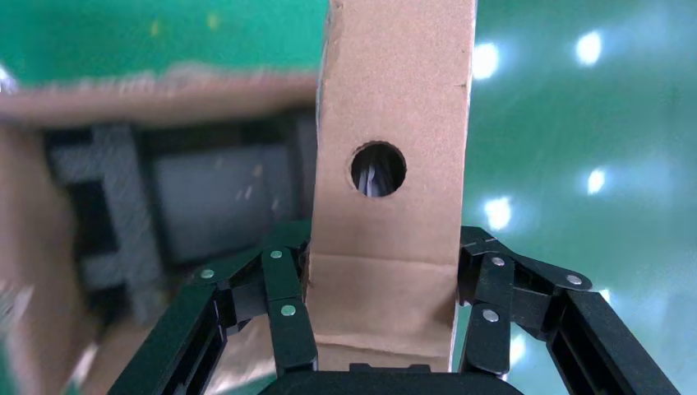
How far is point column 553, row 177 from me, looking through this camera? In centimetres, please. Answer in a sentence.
The distance between the lens and point column 553, row 177 is 67.3 centimetres.
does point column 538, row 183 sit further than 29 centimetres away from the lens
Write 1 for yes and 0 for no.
1
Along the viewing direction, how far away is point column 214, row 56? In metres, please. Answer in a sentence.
The estimated depth of point column 214, row 56 from the camera is 0.526 metres.
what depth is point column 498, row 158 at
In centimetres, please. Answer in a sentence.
The camera sees point column 498, row 158 at a depth of 64.8 centimetres.
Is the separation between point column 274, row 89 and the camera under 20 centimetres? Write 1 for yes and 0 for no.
0
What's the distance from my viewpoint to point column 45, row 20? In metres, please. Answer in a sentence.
The distance between the lens and point column 45, row 20 is 0.461 metres.
